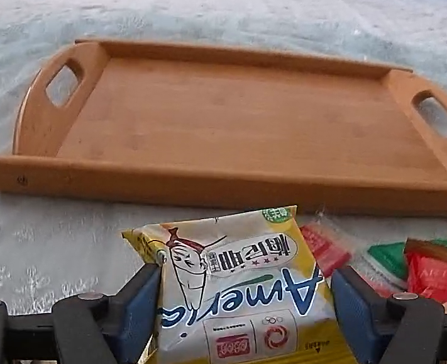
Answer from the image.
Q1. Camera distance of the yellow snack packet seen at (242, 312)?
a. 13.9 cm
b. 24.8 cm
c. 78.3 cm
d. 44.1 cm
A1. a

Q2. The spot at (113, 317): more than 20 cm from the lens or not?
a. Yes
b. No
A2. b

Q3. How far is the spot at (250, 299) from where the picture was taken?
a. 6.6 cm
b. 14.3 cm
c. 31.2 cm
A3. b

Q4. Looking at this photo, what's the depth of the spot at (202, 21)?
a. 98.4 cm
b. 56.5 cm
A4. b

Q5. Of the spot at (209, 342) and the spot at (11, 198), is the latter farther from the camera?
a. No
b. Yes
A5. b

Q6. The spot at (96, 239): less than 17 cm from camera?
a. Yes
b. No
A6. b

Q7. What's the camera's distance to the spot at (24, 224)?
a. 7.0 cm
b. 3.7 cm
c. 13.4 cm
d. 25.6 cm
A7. d

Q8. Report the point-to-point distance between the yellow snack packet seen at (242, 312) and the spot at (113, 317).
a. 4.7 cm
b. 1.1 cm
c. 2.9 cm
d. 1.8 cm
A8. a

